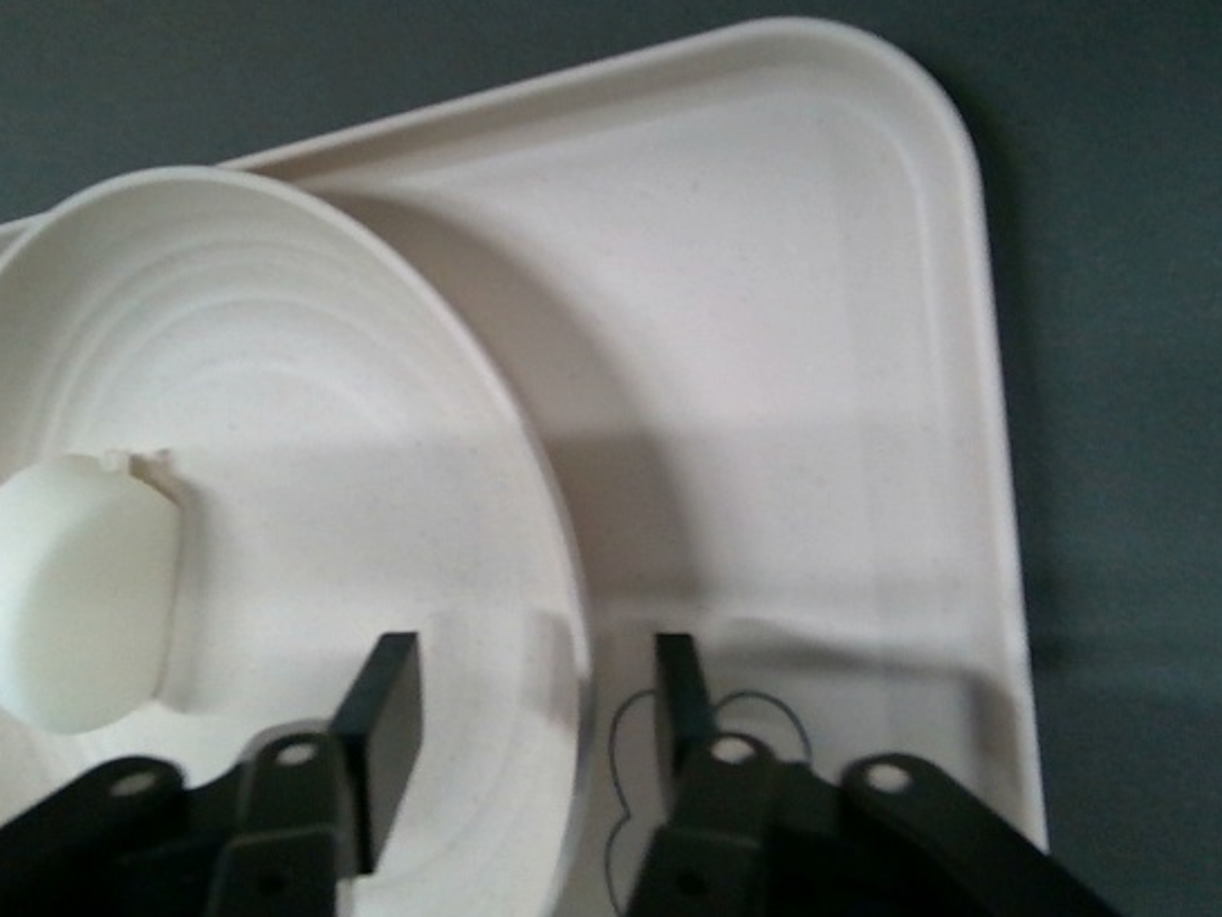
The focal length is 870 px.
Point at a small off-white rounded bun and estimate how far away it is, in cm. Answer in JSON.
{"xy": [57, 579], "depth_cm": 19.1}
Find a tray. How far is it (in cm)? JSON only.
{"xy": [709, 243], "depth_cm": 16.4}
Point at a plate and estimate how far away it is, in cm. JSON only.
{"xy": [196, 317], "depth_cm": 21.2}
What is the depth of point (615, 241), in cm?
17.2
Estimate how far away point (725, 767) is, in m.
0.113
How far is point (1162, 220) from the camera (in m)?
0.137
